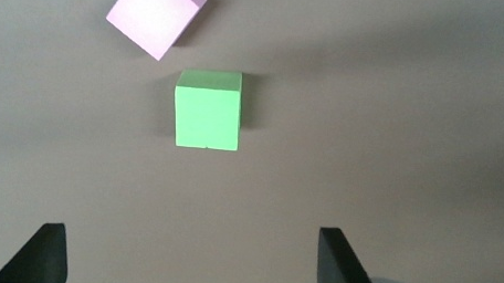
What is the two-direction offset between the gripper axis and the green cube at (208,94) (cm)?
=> It's 0.1 cm to the left and 3.6 cm up in the gripper's frame.
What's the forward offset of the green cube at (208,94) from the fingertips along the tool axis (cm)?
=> Close to 23.1 cm.
